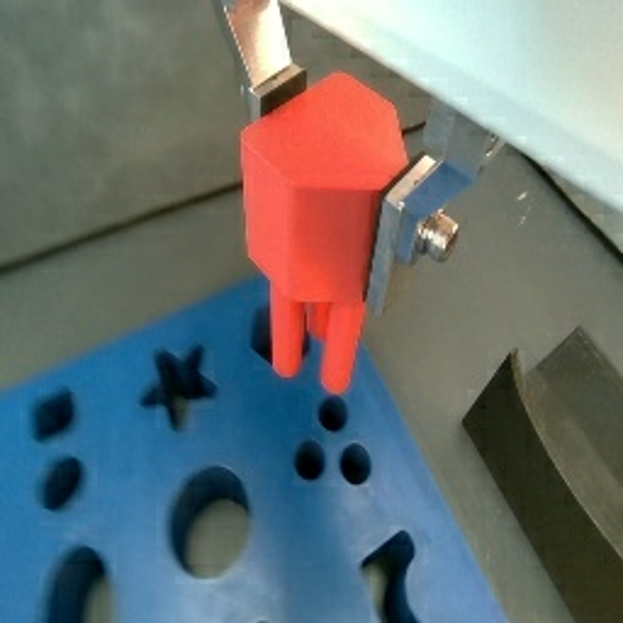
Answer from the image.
Q: Estimate depth: the surface at (565,524).
A: ~0.220 meters
Q: Depth of the surface at (66,473) from the viewer?
A: ~0.215 meters
Q: Quick check: how far is the surface at (66,473) from the surface at (81,54)?
A: ~0.260 meters
Q: I want to know how far the surface at (161,470) is from the camera.
A: ~0.209 meters
Q: Taking 0.21 meters as the threshold, is the surface at (393,337) beyond it from the camera?
A: Yes
Q: Report the depth value at the surface at (198,210).
A: ~0.374 meters
Q: which one is more distant the surface at (81,54) or the surface at (427,220)
A: The surface at (81,54)
